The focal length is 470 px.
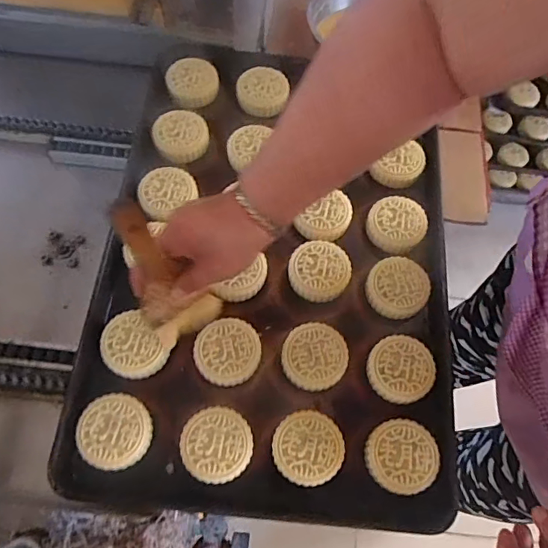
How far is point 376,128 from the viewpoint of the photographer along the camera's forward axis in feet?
1.187

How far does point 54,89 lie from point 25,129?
85 mm

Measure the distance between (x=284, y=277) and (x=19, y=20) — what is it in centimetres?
54.1

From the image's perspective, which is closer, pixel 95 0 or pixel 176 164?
pixel 176 164

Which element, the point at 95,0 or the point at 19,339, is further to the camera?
the point at 95,0

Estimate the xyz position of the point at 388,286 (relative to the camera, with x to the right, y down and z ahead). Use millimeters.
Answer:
(132, 15, 543)

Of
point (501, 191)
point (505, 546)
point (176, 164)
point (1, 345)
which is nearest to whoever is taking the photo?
point (505, 546)

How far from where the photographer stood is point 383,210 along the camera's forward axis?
1.927 feet

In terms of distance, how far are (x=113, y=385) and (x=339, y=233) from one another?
0.314 metres

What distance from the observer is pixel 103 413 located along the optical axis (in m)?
0.472

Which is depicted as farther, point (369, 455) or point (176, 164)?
point (176, 164)

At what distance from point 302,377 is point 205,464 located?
0.130 metres

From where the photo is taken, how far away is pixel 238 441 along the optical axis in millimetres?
467

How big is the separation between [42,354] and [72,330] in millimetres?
44

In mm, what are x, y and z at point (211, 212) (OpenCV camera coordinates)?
(-54, -53, 409)

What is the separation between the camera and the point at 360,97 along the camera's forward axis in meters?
0.348

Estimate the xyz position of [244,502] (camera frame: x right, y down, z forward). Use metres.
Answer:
(-0.029, 0.221, 0.448)

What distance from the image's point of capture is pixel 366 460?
0.473 metres

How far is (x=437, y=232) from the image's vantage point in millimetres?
578

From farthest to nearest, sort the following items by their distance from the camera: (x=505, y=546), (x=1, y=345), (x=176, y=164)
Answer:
(x=176, y=164)
(x=1, y=345)
(x=505, y=546)

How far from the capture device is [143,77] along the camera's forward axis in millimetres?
717

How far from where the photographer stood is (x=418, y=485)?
0.455m

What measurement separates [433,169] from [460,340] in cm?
32.8
